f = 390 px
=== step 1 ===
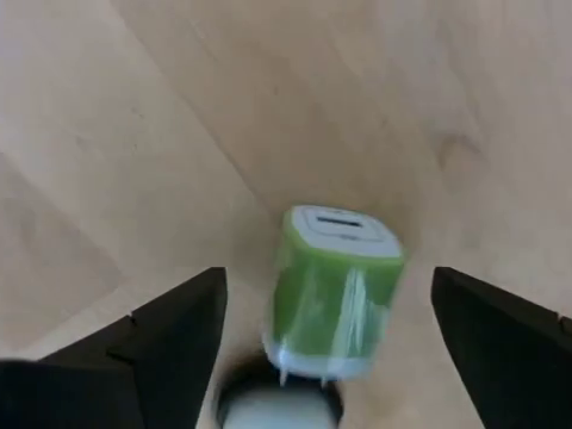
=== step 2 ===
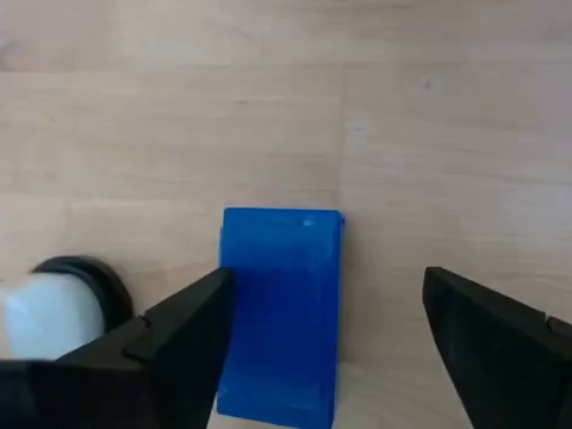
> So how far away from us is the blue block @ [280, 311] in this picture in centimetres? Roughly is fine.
10
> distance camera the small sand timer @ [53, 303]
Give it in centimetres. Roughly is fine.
12
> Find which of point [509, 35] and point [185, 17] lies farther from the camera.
point [185, 17]
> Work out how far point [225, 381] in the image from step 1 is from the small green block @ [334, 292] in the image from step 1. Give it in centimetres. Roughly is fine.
7
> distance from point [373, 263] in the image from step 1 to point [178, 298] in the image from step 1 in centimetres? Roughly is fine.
4
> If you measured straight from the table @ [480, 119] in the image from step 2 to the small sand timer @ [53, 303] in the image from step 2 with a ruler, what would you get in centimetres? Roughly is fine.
14
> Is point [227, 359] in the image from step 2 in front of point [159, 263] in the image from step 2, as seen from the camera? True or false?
True
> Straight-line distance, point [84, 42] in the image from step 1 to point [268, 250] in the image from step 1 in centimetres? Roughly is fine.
7
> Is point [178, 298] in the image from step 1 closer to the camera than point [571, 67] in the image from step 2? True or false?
True
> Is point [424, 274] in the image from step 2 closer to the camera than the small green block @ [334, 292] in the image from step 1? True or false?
False
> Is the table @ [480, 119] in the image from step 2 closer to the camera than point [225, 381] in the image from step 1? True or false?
True
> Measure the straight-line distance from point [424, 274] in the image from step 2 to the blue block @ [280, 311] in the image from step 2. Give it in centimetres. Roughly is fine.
5
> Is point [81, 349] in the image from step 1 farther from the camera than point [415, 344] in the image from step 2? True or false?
False
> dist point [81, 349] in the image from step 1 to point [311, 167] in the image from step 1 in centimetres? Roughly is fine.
7
